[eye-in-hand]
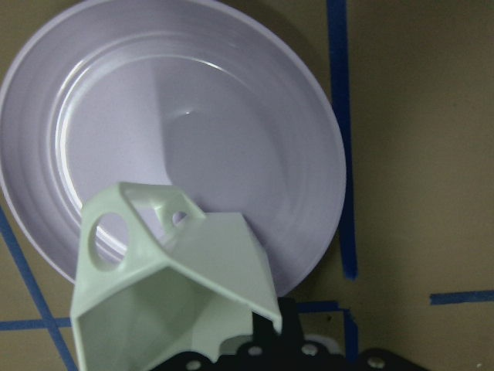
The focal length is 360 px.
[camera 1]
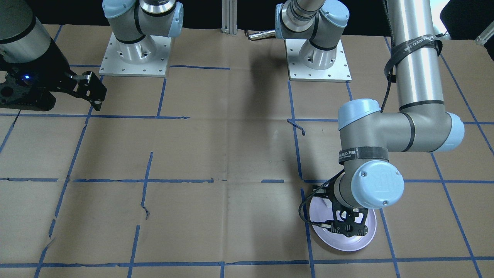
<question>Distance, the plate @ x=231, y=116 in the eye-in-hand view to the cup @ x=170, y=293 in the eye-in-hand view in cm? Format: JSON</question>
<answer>{"estimate_cm": 10.2}</answer>
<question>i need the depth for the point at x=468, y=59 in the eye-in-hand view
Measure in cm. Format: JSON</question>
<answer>{"estimate_cm": 18.8}</answer>
